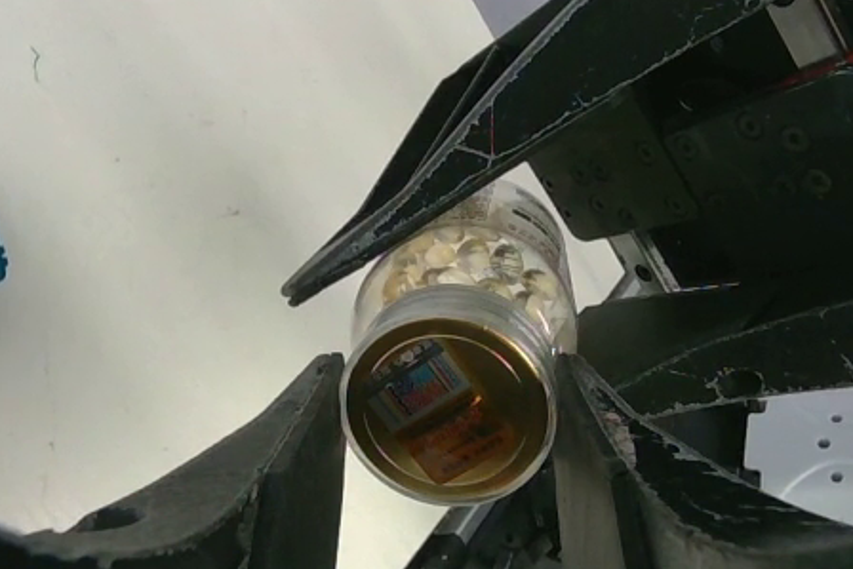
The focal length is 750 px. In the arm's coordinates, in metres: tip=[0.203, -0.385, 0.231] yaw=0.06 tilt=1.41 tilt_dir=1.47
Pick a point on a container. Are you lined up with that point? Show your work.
Container: at (463, 322)
Going straight down, the gripper lands at: (448, 370)
Gap right in the picture ≈ -0.016 m (measured parallel to the ground, though from here the point appears right of the landing spot)
Gap up in the picture ≈ -0.001 m
Picture right, in the arm's axes = (cos(yaw), sin(yaw)) = (cos(0.06), sin(0.06)) = (0.998, 0.060)
Picture up, in the arm's axes = (-sin(yaw), cos(yaw)) = (-0.060, 0.998)
Move = gap right × picture right + gap up × picture up = -0.016 × (0.998, 0.060) + (-0.001) × (-0.060, 0.998) = (-0.016, -0.002) m
Goal = tip + move = (0.203, -0.385) + (-0.016, -0.002) = (0.187, -0.387) m
Distance to move = √((-0.016)² + (-0.002)²) = 0.016 m
Lined up (within 0.02 m)? 0.016 < 0.02, so yes
